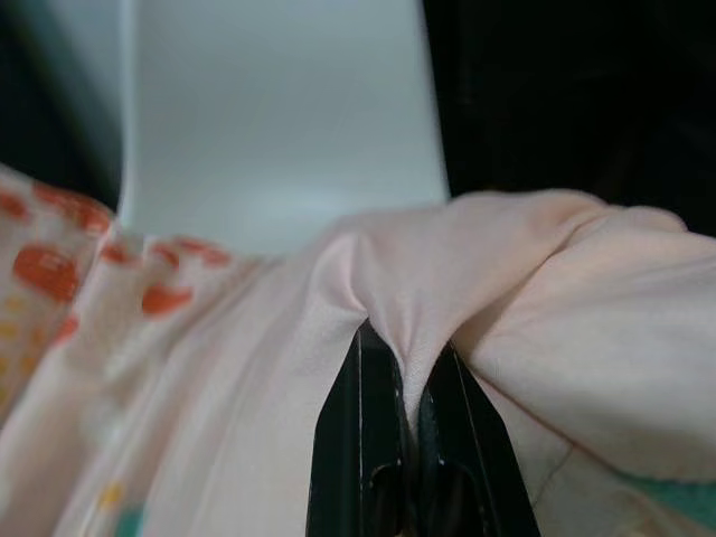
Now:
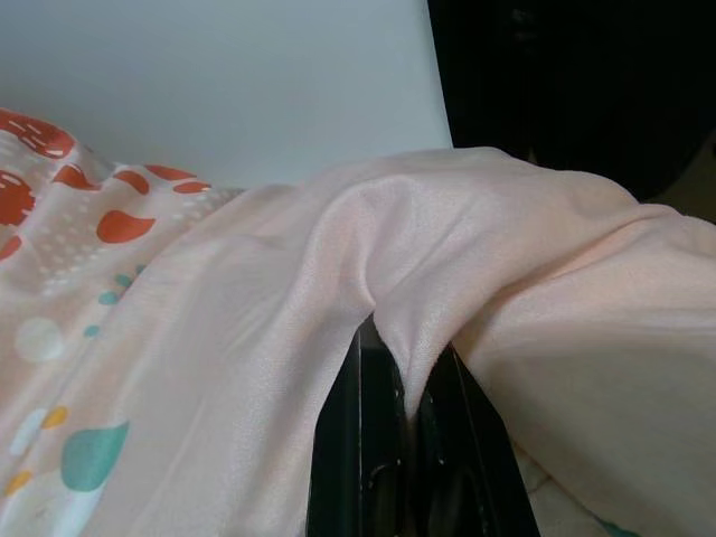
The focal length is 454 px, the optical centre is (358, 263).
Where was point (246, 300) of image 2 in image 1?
hidden
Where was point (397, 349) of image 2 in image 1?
moved
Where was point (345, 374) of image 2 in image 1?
on the gripper
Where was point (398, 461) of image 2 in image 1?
on the gripper
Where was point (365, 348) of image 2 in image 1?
on the gripper
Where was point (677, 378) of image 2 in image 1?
out of view
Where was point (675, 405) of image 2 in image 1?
out of view
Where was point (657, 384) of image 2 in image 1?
out of view
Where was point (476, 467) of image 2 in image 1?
on the gripper
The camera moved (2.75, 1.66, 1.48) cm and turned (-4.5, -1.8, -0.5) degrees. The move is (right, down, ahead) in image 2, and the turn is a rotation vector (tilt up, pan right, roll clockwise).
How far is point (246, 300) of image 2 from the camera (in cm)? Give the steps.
Match in image 1: hidden, so can't triangulate
Estimated depth ≈ 13.0 cm
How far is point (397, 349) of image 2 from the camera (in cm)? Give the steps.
Match in image 1: it moved, so can't triangulate
Estimated depth ≈ 8.2 cm
